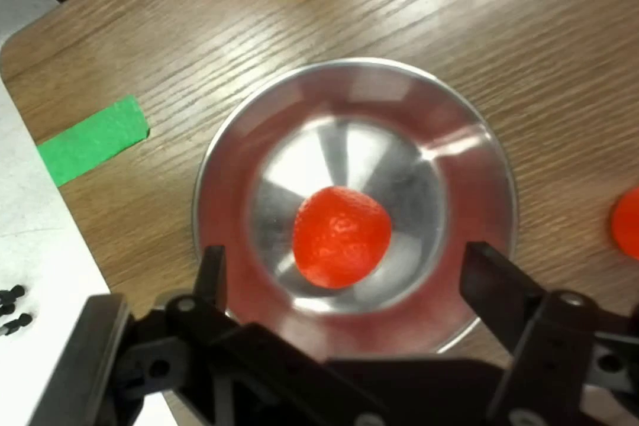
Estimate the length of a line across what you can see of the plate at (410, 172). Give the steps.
Actual size ~ 14.7 cm
Opposite edges: (192, 214), (516, 202)
Size in the image = sqrt((516 - 192)**2 + (214 - 202)**2) = 324 px
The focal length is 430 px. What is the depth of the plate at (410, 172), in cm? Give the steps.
Distance from the camera = focal length * actual size / size in the image = 430 * 14.7 / 324 = 19.5 cm
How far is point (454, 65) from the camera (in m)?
0.203
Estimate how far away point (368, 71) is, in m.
0.187
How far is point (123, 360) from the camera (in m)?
0.097
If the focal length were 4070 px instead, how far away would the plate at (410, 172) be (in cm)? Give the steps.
Distance from the camera = focal length * actual size / size in the image = 4070 * 14.7 / 324 = 184.7 cm
